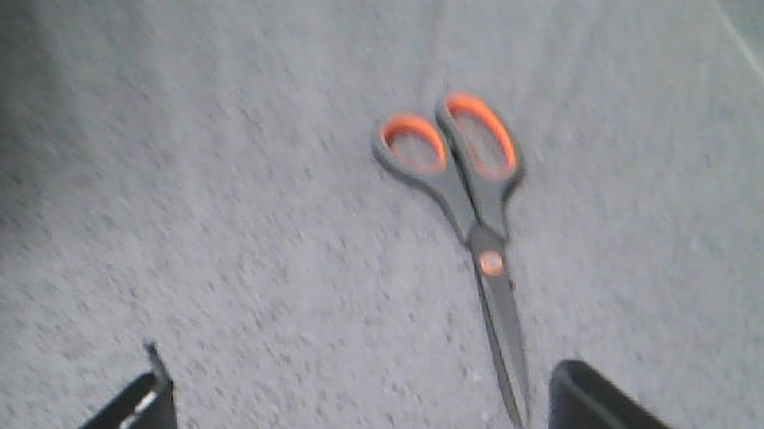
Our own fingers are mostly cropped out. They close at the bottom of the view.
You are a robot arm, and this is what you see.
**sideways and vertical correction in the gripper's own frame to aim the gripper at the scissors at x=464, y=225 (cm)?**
It's 5.3 cm to the right and 5.3 cm down in the gripper's frame.

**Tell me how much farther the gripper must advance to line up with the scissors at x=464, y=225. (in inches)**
Estimated 9.0 in.

